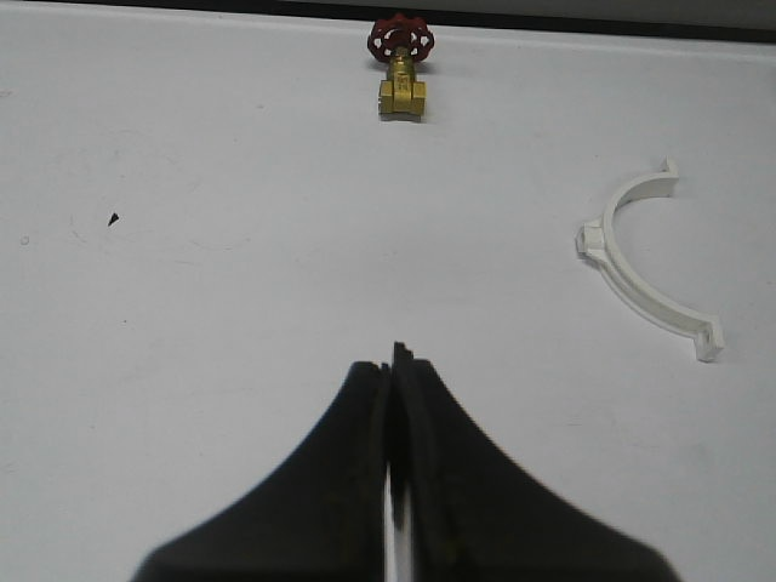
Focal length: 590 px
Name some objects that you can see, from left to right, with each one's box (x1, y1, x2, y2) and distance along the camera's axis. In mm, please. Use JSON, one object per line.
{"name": "brass valve", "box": [367, 13, 434, 116], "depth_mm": 466}
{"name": "white curved plastic part", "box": [576, 159, 724, 361], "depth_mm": 385}

